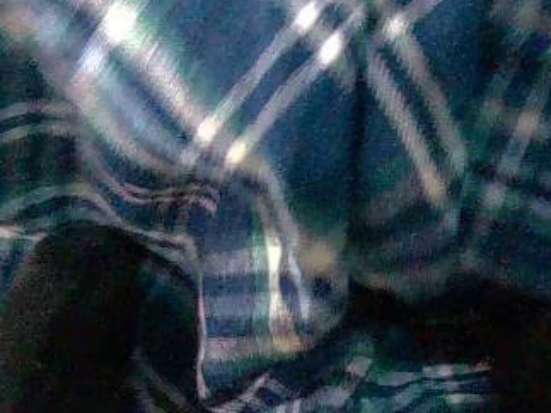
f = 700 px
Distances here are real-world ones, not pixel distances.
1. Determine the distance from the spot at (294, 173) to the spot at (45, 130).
3.4 centimeters
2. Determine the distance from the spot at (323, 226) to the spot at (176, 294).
2.3 centimeters
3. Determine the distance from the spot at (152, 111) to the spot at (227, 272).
1.9 centimeters
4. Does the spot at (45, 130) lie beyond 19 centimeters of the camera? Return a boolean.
false
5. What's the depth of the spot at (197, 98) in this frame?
6.7 centimeters
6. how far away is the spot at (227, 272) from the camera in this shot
7.5 centimeters
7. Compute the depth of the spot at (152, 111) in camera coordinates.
6.9 centimeters
